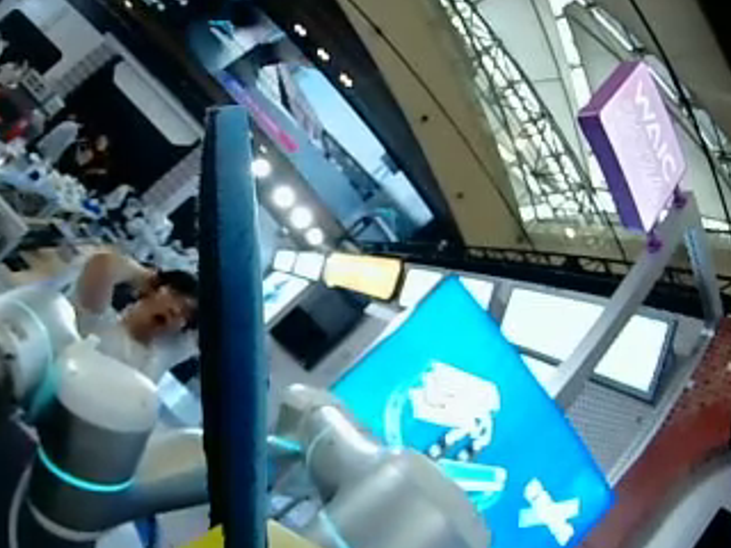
How far off is the surface at (382, 542) from whoever took this picture?
=> 0.30 m or so.
Which of the surface at (21, 126) and the insole located at (231, 304) is the camera farther from?
=> The surface at (21, 126) is deeper.
Looking at this photo, what's the depth of the surface at (617, 407)?
=> Maybe 2.49 m.
How much distance separates the camera from the surface at (231, 62)?
=> I'd say 6.10 m.
